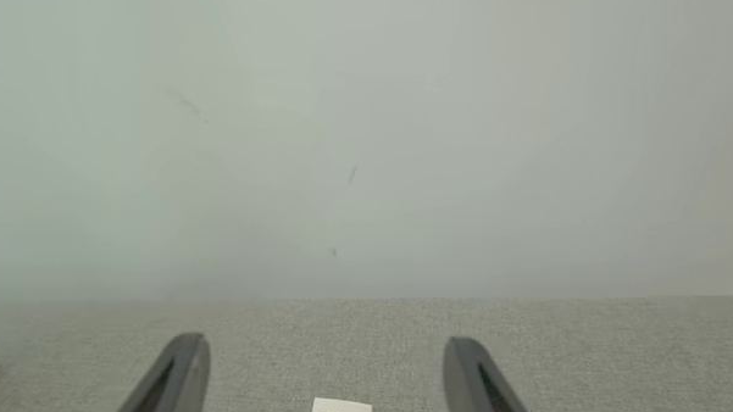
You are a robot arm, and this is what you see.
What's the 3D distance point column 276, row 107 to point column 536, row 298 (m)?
0.336
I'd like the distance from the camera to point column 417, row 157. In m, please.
0.598
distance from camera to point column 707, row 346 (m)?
0.323
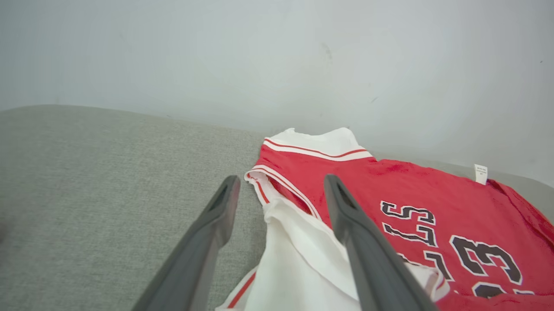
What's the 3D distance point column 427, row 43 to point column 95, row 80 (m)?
0.763
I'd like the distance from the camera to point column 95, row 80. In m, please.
0.477
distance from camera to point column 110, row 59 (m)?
0.448
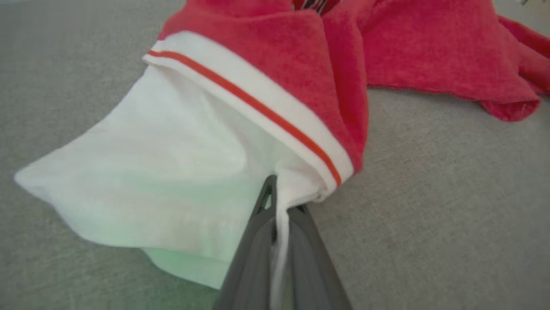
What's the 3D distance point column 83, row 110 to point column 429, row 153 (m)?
0.235
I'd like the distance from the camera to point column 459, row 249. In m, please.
0.119
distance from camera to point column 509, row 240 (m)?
0.126
